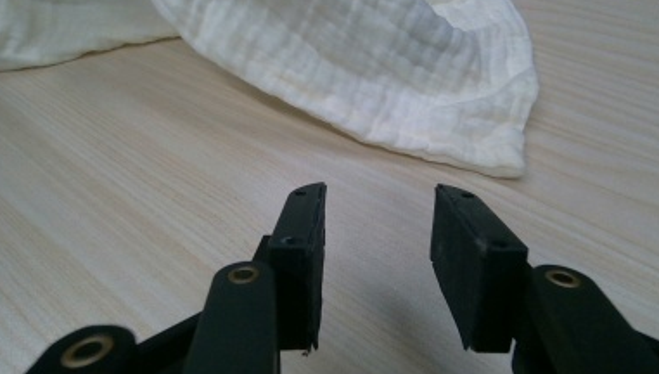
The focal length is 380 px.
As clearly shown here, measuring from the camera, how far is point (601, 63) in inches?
7.48

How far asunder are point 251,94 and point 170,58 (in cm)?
5.9

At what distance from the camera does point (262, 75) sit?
185 mm

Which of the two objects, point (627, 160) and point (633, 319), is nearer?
point (633, 319)

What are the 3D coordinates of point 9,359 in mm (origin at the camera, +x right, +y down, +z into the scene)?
(-109, 59, 131)

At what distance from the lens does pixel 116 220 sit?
158 millimetres

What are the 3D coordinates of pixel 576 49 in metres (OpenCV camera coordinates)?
(0.133, -0.074, 0.197)

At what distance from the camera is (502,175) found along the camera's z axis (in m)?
0.157

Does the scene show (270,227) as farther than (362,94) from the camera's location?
No

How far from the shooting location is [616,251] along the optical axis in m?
0.135

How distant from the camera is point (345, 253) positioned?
0.143 metres

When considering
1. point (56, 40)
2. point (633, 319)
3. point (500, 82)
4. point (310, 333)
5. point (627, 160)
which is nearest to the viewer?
point (310, 333)

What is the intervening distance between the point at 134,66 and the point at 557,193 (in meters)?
0.222

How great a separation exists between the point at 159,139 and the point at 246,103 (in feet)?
0.146

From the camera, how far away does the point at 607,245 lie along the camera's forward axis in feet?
0.451

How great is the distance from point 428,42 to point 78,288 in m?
0.182

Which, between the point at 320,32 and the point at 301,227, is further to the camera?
the point at 320,32

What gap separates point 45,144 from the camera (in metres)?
0.183

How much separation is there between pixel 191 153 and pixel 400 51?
0.361ft

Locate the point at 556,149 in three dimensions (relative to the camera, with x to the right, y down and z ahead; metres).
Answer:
(0.100, -0.016, 0.162)

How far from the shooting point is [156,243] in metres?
0.151

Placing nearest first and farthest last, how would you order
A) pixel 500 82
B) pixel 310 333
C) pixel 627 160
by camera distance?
1. pixel 310 333
2. pixel 627 160
3. pixel 500 82

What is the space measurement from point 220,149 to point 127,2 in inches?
5.50
